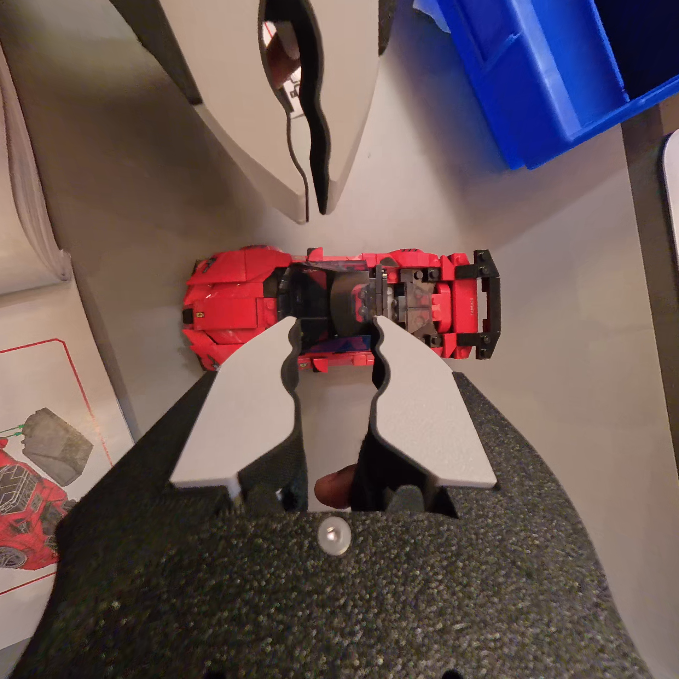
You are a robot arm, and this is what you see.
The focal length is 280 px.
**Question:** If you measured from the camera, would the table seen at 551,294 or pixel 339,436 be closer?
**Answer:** pixel 339,436

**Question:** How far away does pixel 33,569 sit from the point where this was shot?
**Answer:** 15.4 cm

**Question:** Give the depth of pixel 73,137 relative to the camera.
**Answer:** 15.2 cm

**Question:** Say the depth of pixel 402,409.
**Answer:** 8.0 cm

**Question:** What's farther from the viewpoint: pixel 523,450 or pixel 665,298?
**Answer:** pixel 665,298

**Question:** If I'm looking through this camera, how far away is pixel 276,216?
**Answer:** 17.8 cm

